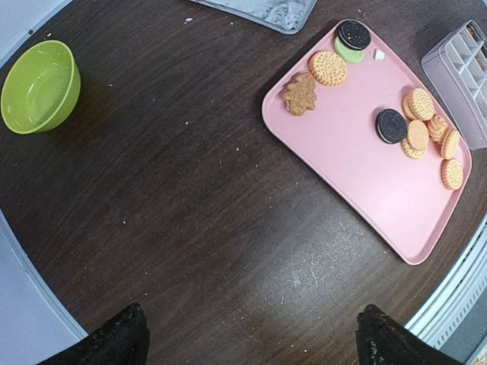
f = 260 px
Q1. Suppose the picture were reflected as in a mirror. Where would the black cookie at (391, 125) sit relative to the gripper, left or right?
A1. Left.

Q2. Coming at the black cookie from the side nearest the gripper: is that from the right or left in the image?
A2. Left.

